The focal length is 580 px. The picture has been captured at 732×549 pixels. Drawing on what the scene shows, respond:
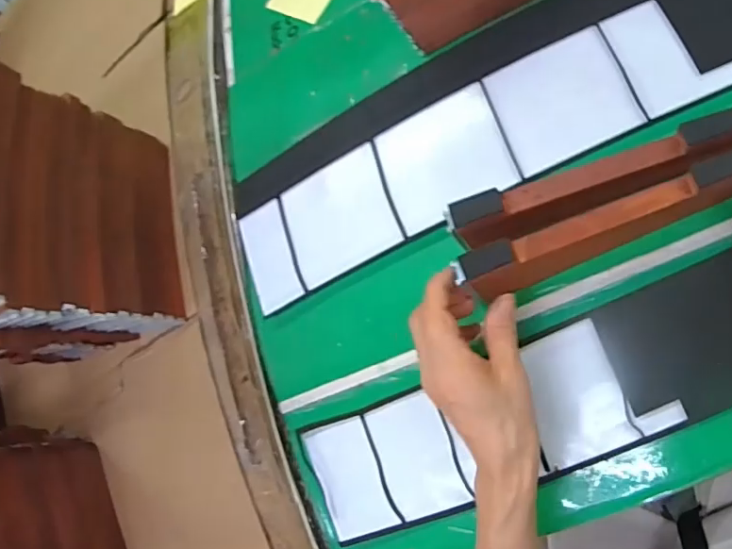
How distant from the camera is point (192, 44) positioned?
631 mm

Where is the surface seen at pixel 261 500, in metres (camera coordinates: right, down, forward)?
(-0.106, 0.197, 0.492)

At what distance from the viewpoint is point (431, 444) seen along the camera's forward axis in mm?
411

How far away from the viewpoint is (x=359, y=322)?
458mm

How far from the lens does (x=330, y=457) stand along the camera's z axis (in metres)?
0.453

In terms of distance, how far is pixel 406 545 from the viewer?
0.424m

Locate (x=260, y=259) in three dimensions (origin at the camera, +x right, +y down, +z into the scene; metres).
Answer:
(-0.095, -0.013, 0.506)

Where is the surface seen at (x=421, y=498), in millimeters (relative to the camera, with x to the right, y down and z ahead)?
(33, 166, 411)

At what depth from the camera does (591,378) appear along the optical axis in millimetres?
363

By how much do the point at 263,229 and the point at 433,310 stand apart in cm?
22.2

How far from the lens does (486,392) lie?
1.063 feet

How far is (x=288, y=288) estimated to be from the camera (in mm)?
484

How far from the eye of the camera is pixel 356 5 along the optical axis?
0.514 metres
